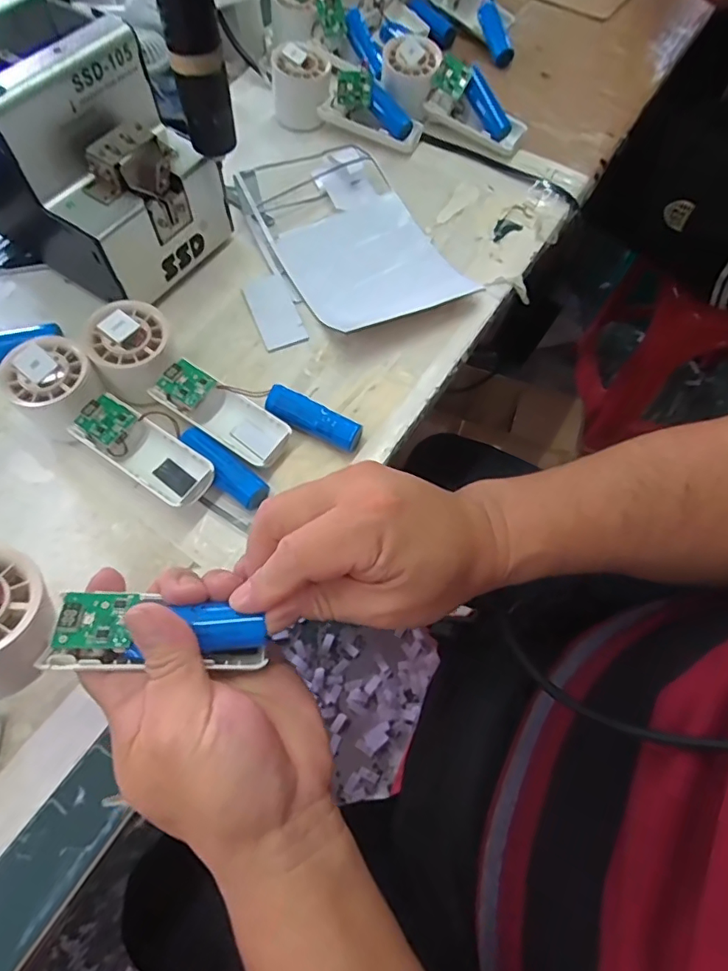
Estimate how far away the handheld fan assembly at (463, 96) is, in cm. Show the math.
Edges: (383, 48), (526, 131)
Actual span ~ 16.4 cm
Span in the image = sqrt((526 - 383)**2 + (131 - 48)**2) = 165 px
Focal length ~ 530 px
Distance from the camera = focal length * actual span / span in the image = 530 * 16.4 / 165 = 52.7 cm
